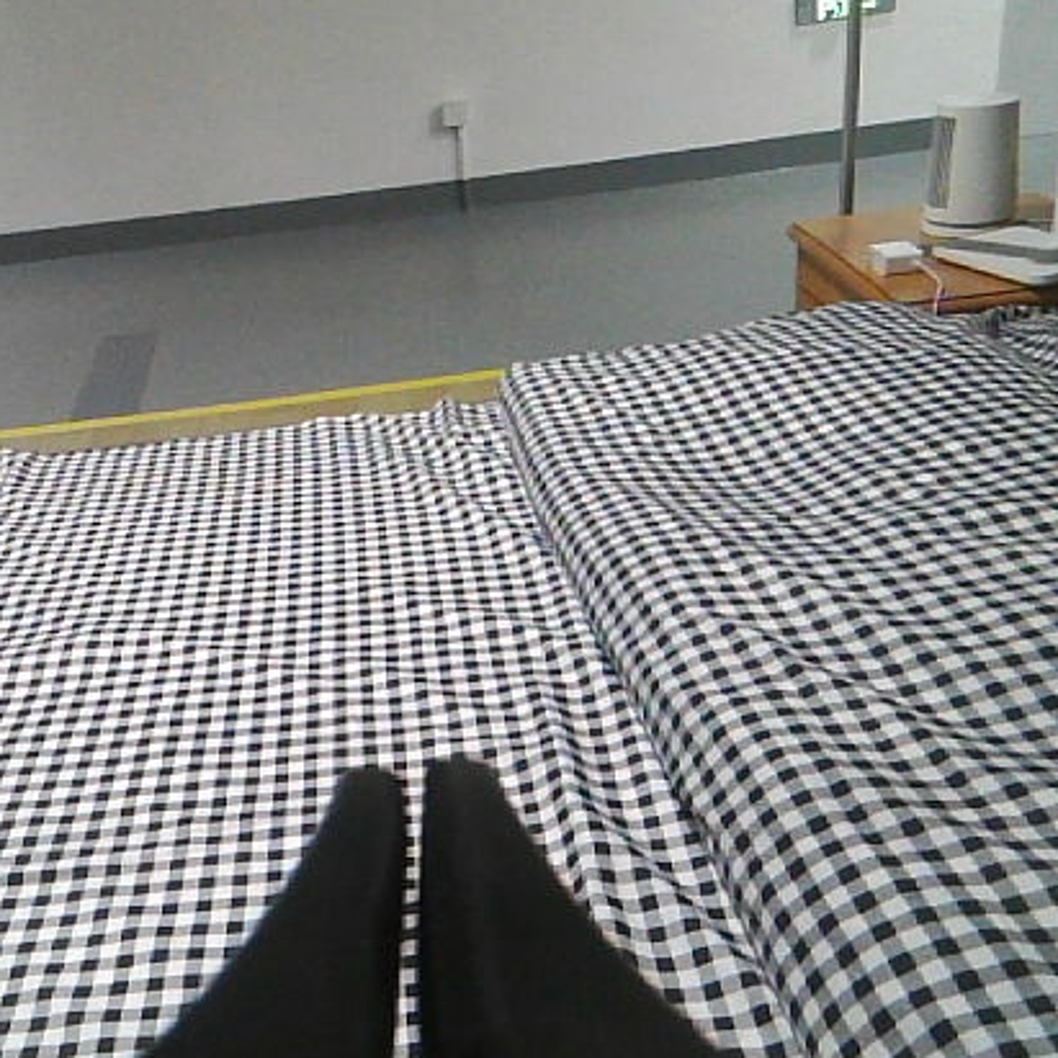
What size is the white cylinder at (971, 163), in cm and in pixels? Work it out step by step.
Physical span ≈ 17.9 cm
Endpoints: (971, 99), (971, 227)
Span in pixels = 227 - 99 = 128 px
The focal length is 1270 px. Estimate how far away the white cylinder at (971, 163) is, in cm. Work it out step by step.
Distance from the camera = focal length × physical span / span in pixels = 1270 × 17.9 / 128 = 177.6 cm
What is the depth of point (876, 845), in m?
0.645
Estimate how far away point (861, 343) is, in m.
1.274
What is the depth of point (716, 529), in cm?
100.0
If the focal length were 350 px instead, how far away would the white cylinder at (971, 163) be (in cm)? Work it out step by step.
Distance from the camera = focal length × physical span / span in pixels = 350 × 17.9 / 128 = 48.9 cm
